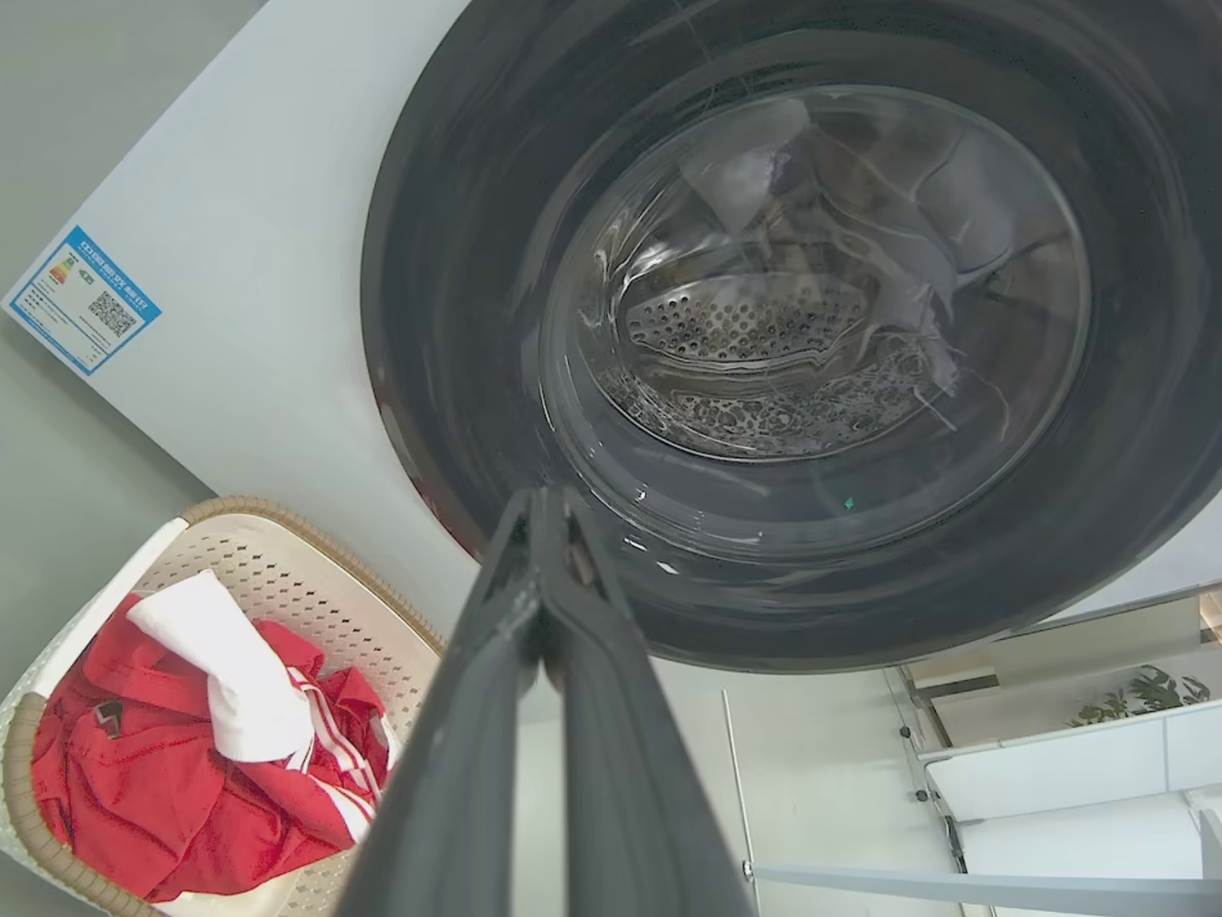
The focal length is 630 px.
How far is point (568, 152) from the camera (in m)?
0.312
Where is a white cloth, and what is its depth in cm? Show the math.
Pixel: (189, 614)
Endpoints: (169, 587), (285, 758)
Span in the image = √((285 − 169)² + (758 − 587)²) = 207 px
True span ≈ 13.5 cm
Distance = focal length × true span / span in the image = 630 × 13.5 / 207 = 41.1 cm
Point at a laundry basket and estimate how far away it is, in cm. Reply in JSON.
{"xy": [292, 576], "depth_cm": 45.2}
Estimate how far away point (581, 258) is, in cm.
36.4
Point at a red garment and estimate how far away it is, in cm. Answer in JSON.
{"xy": [183, 821], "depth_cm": 37.3}
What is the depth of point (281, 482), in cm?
50.2
